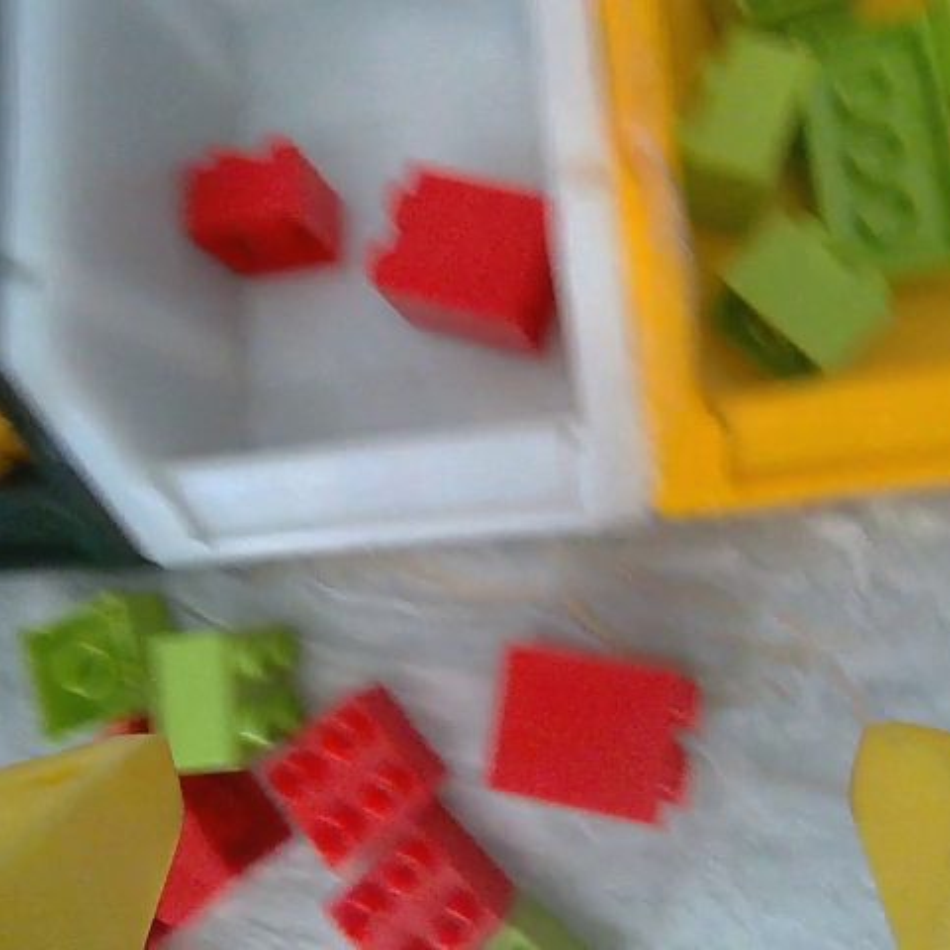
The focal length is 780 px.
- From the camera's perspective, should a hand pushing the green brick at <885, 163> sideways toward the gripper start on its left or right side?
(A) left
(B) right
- (B) right
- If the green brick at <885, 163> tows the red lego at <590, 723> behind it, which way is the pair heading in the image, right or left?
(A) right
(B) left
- (A) right
